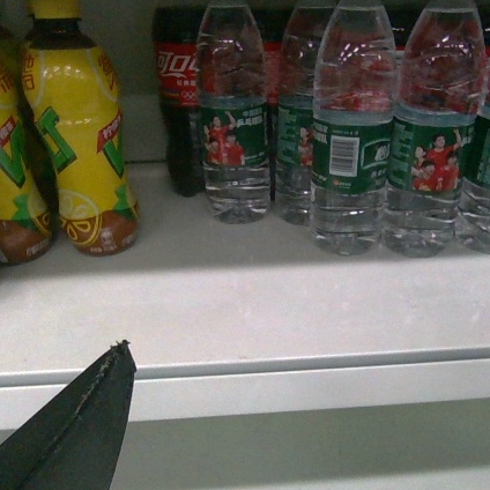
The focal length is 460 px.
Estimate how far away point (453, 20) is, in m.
0.316
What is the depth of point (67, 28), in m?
0.325
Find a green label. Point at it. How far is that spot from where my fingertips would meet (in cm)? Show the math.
Where the fingertips would meet: pixel (320, 365), depth ≈ 10.0 cm
Green label: pixel (350, 162), depth ≈ 35.5 cm
Forward = object depth − fingertip depth = 35.5 − 10.0 = 25.5 cm
Right of the fingertips ≈ 4.6 cm
Down from the fingertips ≈ -9.9 cm
Total distance = √(forward² + right² + down²) = √(25.5² + 4.6² + (-9.9)²) = 27.7 cm
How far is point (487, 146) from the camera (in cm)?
36.2
